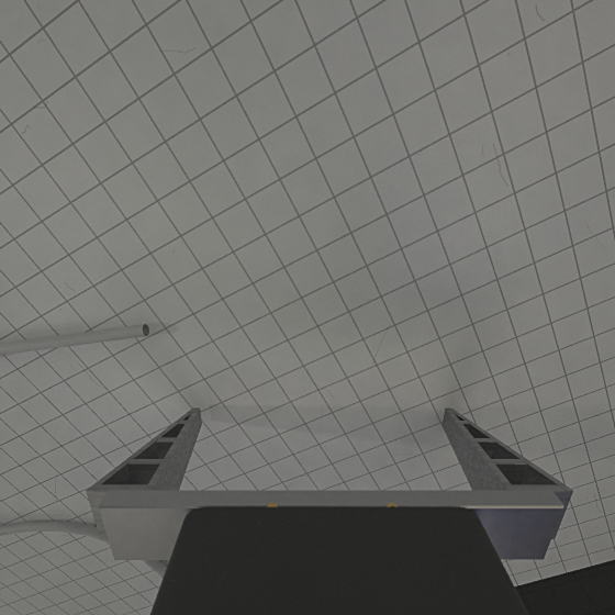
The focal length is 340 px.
point (104, 565) left-right relation to gripper	Left
Hand cam up/down from the tool axis for point (104, 565)	Down
point (63, 573) distance to camera	0.20m
side shift to align with point (34, 493)	Left 0.15m
gripper-frame up/down to point (63, 573)	Down 0.12m
point (63, 573) offset left or right of the fingertips	Left 0.15m
